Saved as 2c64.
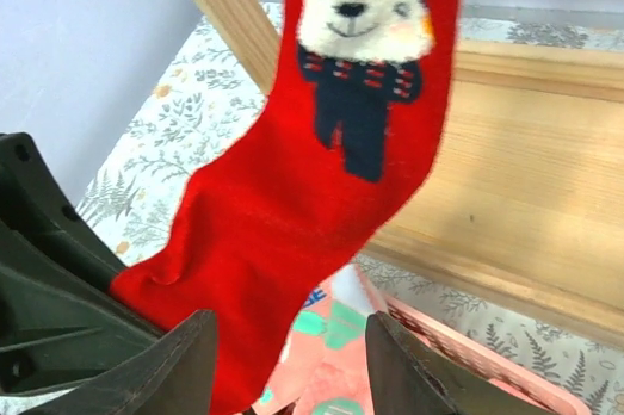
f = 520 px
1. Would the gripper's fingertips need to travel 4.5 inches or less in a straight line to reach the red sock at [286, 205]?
yep
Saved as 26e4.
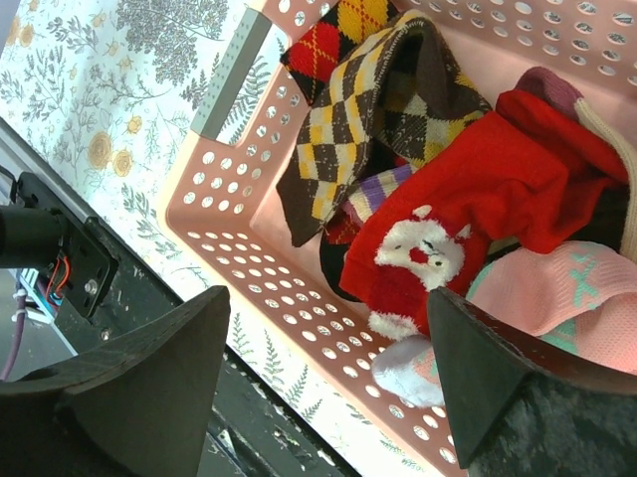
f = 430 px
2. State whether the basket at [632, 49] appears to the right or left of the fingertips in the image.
right
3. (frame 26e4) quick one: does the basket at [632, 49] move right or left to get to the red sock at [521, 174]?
left
